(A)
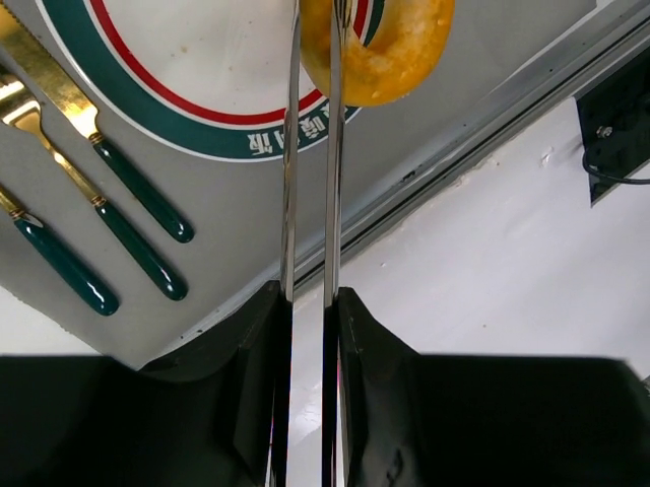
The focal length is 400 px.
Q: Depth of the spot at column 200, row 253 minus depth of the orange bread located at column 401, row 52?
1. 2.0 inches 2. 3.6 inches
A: 2.
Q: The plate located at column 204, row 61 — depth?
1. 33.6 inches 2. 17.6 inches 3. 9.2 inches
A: 3.
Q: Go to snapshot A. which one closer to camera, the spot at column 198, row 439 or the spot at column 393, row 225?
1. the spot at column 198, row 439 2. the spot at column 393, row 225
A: 1.
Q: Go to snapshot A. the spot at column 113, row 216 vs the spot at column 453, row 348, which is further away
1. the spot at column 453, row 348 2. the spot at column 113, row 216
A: 1.
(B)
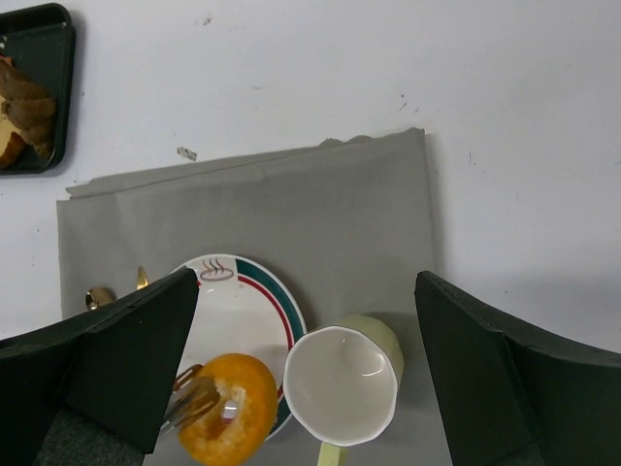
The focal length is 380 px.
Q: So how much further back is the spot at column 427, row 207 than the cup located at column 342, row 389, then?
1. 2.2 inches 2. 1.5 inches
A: 1.
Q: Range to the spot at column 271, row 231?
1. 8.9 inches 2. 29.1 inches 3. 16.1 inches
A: 3.
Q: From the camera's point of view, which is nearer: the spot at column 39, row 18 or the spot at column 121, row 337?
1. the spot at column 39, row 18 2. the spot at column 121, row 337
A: 2.
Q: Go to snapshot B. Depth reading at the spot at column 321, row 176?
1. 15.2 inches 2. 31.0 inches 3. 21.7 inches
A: 1.
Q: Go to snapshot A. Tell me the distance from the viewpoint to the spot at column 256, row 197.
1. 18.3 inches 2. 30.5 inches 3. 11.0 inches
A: 3.
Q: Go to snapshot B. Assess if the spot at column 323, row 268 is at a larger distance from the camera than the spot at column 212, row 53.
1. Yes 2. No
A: 2.
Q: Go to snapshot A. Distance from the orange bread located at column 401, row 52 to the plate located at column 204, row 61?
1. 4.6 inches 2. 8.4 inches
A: 1.
